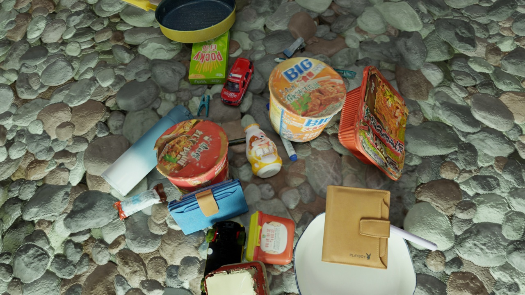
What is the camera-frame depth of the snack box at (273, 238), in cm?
66.8
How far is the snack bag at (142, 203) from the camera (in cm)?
74.3
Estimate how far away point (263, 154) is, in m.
0.724
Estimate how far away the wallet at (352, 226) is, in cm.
63.3
